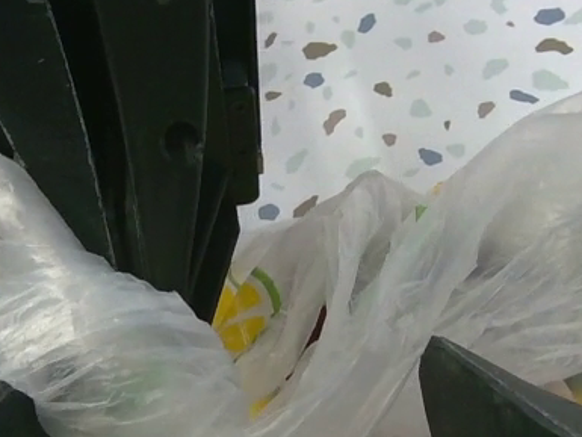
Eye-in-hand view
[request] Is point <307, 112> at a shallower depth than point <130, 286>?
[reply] no
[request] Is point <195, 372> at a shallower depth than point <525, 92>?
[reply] yes
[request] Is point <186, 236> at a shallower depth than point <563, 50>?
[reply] yes
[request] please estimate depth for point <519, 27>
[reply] 36.2 cm
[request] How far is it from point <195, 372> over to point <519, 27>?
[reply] 31.5 cm
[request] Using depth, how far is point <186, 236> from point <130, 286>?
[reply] 1.7 cm
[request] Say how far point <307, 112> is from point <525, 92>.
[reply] 13.4 cm
